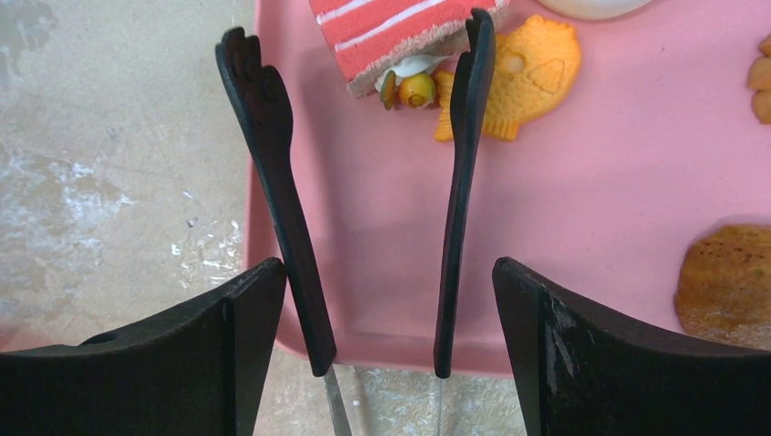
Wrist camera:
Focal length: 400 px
Splitting the photo down the middle, which half would be wrong to throw away if the brown pastry at (724, 285) is needed, left or right?
[A] left [B] right
[B] right
If arms enter from the left and right edges of the photo and the nearer arm always does the grasp, should the left arm take the pink tray at (622, 174)?
[A] no [B] yes
[A] no
